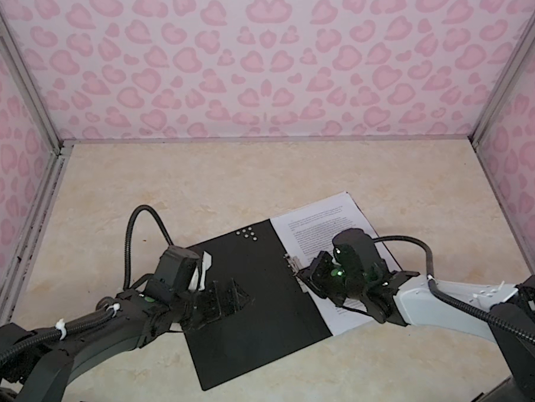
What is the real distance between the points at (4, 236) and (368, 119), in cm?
97.8
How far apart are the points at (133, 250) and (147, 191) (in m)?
0.423
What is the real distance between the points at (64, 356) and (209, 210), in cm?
64.6
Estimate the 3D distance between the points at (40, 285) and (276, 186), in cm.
59.1
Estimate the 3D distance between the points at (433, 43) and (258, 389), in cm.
86.2
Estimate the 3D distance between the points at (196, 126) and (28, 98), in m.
0.435
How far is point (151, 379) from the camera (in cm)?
83.7
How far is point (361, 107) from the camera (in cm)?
119.7
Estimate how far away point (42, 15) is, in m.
0.983
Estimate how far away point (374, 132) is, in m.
1.269
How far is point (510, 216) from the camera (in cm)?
112.1
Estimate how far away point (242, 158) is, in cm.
119.8
